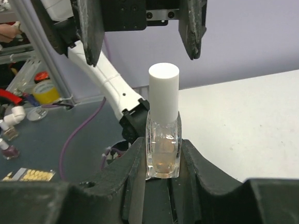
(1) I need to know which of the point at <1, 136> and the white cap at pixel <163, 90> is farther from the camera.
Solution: The point at <1, 136>.
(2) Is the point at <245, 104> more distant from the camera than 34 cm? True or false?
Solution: True.
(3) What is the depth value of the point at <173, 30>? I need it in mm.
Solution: About 694 mm.
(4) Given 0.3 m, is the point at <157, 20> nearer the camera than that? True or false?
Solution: True.
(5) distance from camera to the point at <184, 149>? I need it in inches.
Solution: About 4.6 in.
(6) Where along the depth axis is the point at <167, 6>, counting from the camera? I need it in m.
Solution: About 0.204 m.
